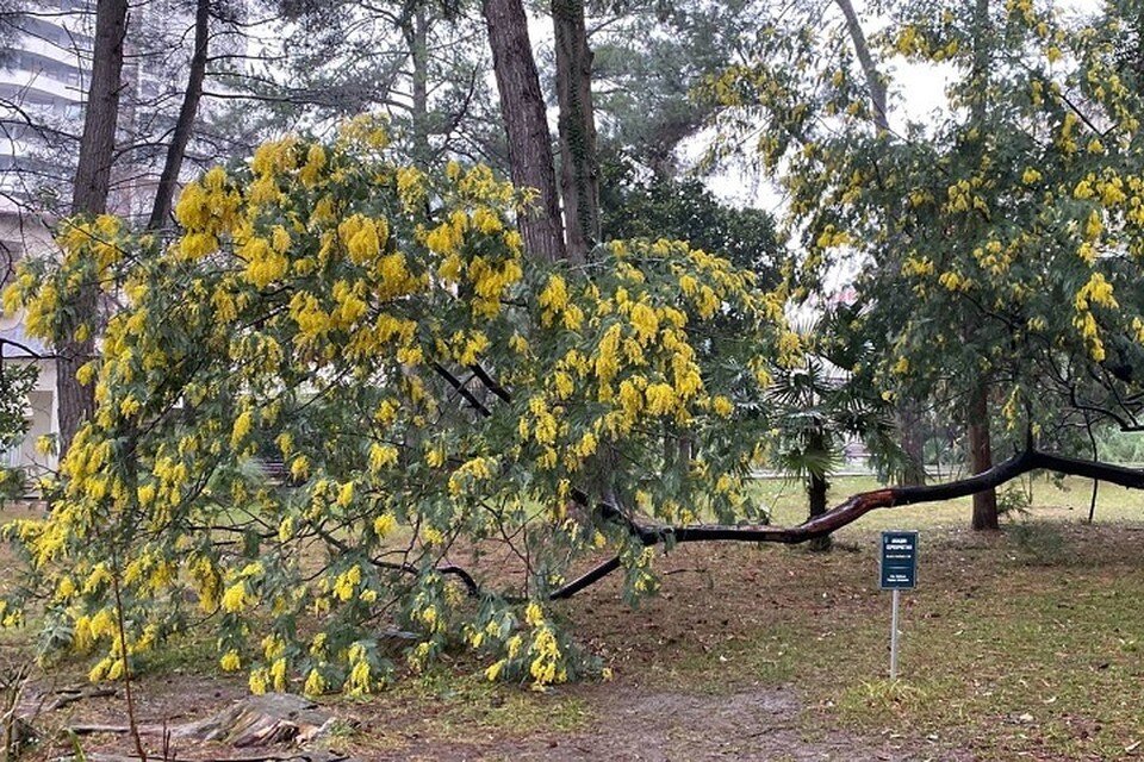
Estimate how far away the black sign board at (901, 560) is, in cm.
524.6
